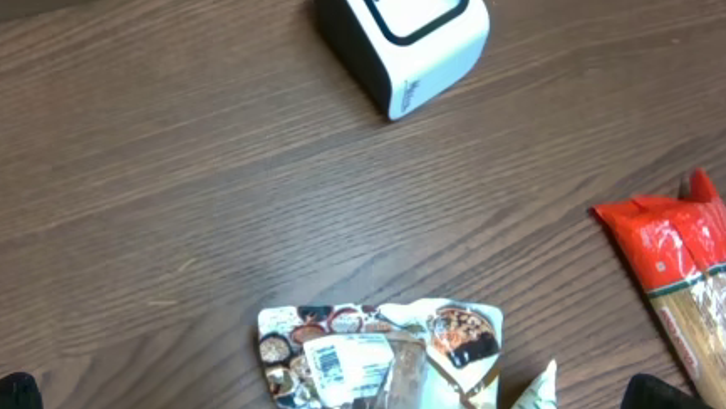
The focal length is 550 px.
the point at (x=272, y=198) camera depth (centimetres) ... 37.9
line length the point at (x=664, y=124) to the point at (x=505, y=242) (centimetres) ... 17.3
3D distance between the point at (x=312, y=285) and the point at (x=128, y=235) (centimetres) ... 12.9
